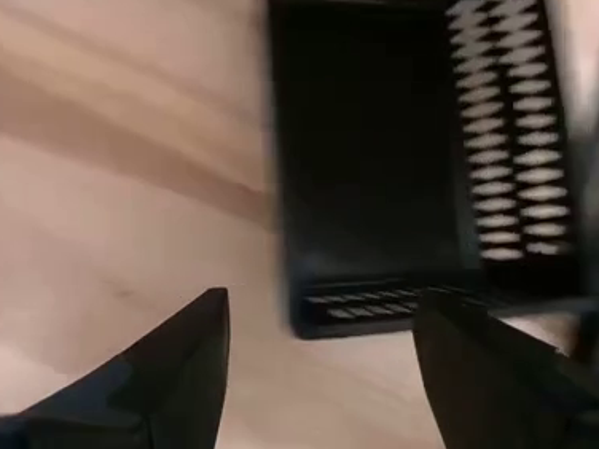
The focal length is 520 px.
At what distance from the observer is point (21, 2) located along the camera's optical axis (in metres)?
0.212

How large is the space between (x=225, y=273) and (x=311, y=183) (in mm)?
54

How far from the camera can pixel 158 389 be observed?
6.4 cm

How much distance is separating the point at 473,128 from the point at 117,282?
0.567 feet

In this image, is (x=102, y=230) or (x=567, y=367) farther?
(x=102, y=230)

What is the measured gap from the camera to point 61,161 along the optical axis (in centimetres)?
20.6

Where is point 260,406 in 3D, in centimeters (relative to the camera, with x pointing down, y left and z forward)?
(7.4, 1.6, 21.1)

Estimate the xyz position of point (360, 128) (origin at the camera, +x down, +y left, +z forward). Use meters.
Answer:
(-0.044, -0.028, 0.239)

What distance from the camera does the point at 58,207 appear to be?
20.3 cm

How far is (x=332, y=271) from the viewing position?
226 mm

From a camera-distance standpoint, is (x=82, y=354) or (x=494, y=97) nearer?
(x=82, y=354)

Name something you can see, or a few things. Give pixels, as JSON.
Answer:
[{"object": "black mesh basket", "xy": [402, 120]}]

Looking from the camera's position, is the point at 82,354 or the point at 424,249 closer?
the point at 82,354

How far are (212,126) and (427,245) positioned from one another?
11.0 centimetres

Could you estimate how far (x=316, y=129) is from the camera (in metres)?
0.234

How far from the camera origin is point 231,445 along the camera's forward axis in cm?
20.6

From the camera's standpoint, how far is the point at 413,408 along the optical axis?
0.228m

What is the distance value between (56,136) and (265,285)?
0.106 metres
